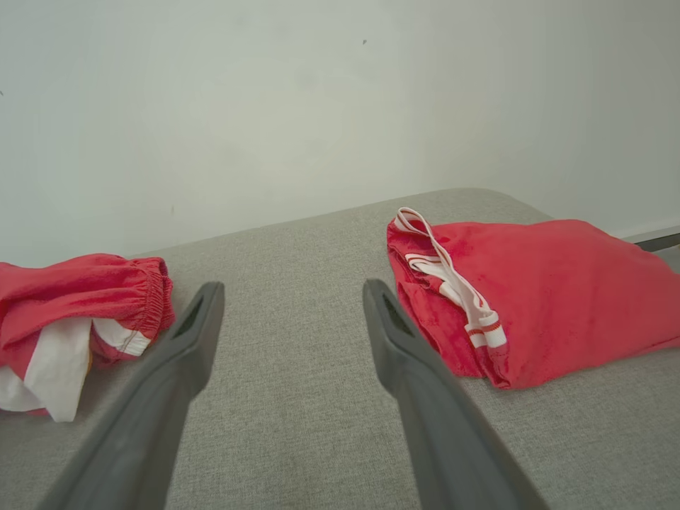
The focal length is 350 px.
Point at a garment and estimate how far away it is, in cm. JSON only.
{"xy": [36, 321], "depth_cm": 21.5}
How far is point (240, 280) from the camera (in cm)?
34.8
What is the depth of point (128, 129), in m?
0.56
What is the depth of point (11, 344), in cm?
21.2
